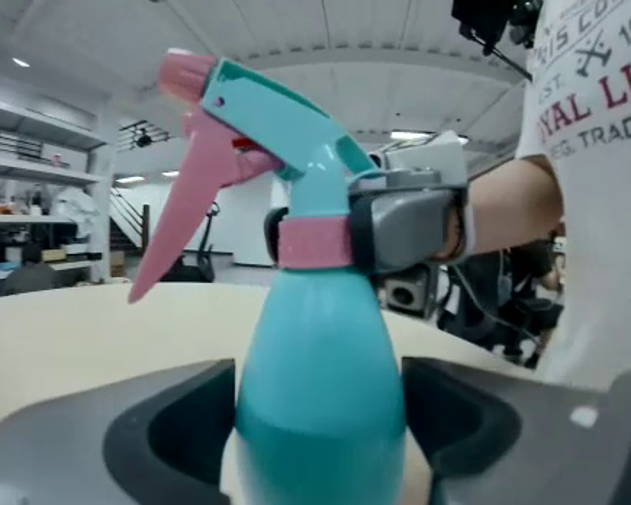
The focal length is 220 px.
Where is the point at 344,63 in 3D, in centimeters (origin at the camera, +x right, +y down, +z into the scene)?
(29.1, -190.9, 178.8)

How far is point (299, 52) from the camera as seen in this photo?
183.2 cm

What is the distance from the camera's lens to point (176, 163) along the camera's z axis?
206.66 inches

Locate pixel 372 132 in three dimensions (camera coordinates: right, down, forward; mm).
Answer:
(1060, -2250, 3742)

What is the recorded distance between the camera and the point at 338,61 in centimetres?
178.9

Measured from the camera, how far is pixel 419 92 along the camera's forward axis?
237.3 centimetres

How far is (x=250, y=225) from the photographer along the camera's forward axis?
5.467m

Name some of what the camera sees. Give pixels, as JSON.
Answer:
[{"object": "bottle", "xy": [319, 418]}, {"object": "collar", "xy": [314, 241]}]

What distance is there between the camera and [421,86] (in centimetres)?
224.7

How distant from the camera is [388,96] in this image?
2.585 m

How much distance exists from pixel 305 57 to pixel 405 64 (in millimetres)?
1025

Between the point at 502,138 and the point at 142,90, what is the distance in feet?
19.556

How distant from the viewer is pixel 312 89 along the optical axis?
2532 millimetres
